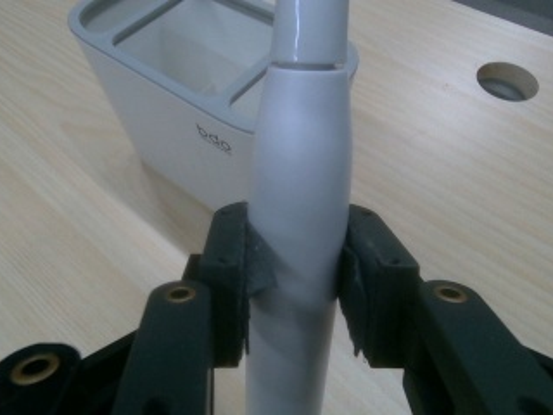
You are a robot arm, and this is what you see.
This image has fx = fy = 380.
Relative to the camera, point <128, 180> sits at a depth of 274 millimeters.
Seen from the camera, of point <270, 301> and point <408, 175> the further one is point <408, 175>.
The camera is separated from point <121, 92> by 201 millimeters.
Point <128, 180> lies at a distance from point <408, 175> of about 206 millimeters.
